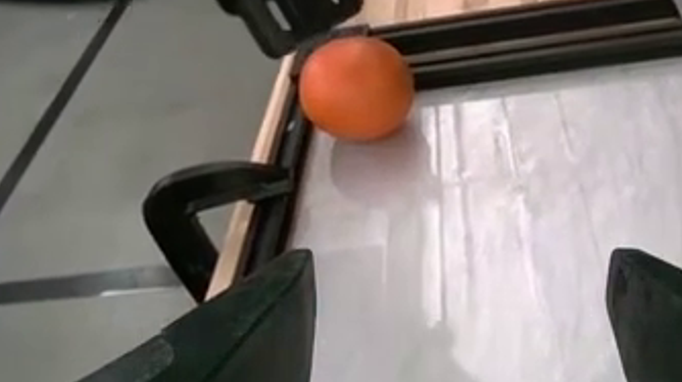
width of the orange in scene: 0.077 meters.
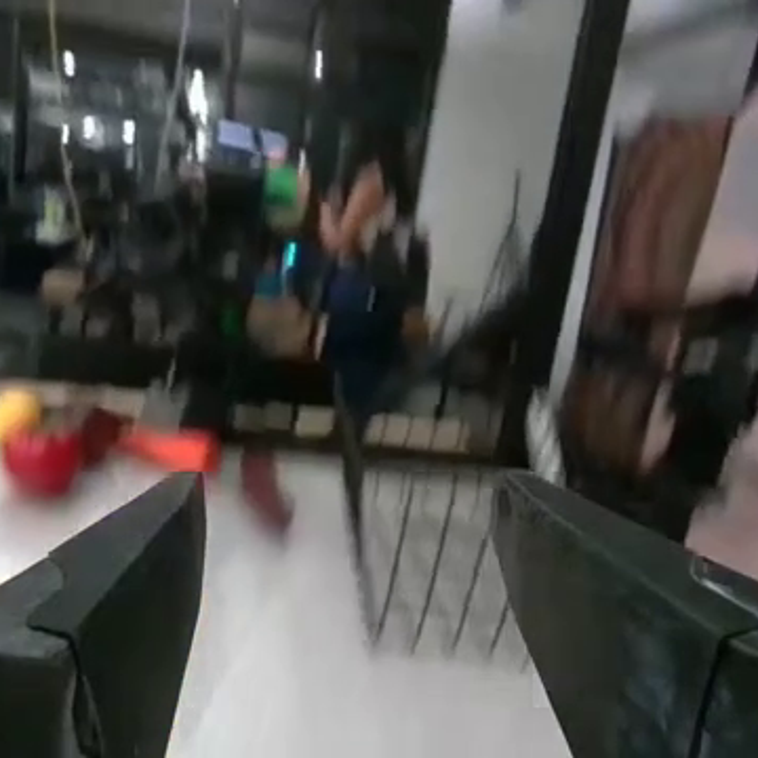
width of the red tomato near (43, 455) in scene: 0.063 meters.
